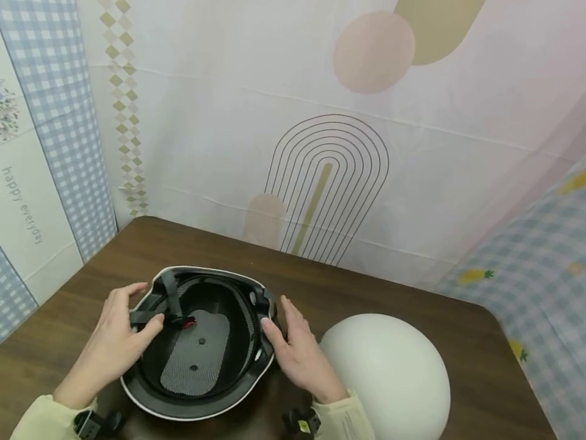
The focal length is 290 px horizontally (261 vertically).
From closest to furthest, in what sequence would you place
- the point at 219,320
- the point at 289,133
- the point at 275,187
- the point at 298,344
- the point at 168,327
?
1. the point at 298,344
2. the point at 168,327
3. the point at 219,320
4. the point at 289,133
5. the point at 275,187

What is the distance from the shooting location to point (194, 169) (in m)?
0.674

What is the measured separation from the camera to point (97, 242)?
630 mm

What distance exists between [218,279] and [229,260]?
0.694 feet

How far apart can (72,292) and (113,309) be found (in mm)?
287

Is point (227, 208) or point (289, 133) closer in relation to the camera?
point (289, 133)

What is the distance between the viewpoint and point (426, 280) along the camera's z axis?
2.583ft

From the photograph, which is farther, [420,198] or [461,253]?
[461,253]

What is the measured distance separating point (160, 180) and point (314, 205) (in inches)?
15.18

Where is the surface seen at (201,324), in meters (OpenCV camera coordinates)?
(-0.172, 0.215, 0.532)

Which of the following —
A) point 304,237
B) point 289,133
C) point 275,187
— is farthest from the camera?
point 304,237

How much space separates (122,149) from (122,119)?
0.245ft

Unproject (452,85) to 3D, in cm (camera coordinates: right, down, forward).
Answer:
(26.1, -24.5, 50.2)

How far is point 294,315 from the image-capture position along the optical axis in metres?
0.464

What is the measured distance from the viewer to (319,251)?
2.580 ft

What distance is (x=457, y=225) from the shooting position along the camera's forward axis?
2.194 ft

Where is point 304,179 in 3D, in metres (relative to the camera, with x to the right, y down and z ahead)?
(0.025, -0.102, 0.659)

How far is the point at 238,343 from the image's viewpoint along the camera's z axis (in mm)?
489

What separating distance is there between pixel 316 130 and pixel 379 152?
0.441 feet

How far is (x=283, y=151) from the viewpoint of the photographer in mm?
621

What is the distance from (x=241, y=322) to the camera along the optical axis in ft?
1.687

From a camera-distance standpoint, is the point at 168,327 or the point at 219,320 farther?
the point at 219,320

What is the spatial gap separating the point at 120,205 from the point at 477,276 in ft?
3.014
